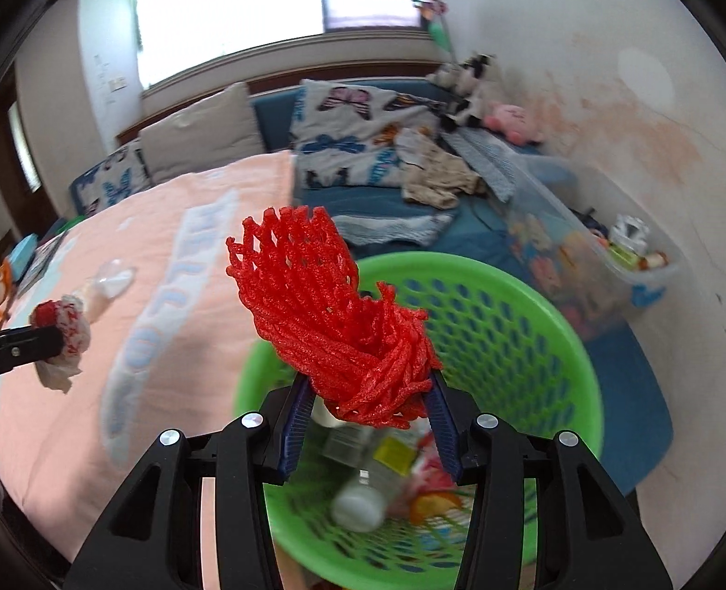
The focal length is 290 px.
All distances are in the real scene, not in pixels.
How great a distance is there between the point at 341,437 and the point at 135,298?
279 millimetres

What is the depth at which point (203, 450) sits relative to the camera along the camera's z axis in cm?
6.6

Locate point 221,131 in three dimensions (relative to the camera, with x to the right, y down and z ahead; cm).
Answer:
(-58.0, -66.2, 92.4)

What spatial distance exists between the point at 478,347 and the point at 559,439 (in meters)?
0.242

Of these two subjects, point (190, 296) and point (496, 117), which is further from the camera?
point (496, 117)

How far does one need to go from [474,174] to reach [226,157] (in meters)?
0.958

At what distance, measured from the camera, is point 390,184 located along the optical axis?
0.941 meters

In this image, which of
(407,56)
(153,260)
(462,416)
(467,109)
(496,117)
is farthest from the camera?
(407,56)

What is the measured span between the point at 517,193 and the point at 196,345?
712 mm

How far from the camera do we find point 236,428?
0.070m

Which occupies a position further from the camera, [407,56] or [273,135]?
[407,56]

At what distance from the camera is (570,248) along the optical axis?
440 millimetres

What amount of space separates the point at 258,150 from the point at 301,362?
1190mm

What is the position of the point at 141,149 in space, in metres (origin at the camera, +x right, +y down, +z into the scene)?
(-1.039, -0.675, 0.903)

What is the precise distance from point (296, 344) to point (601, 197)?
859 mm

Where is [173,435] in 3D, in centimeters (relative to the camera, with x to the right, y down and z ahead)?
(-5.6, 4.1, 6.3)

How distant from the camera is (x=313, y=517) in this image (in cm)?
15.4

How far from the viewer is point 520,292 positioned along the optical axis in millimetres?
223

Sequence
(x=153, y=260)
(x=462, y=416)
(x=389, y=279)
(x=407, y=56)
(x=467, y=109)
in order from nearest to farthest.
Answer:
1. (x=462, y=416)
2. (x=389, y=279)
3. (x=153, y=260)
4. (x=467, y=109)
5. (x=407, y=56)

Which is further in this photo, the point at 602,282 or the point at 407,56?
the point at 407,56

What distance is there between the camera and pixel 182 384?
189mm

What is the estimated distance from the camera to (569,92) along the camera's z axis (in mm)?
529

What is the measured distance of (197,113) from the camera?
86.7 cm
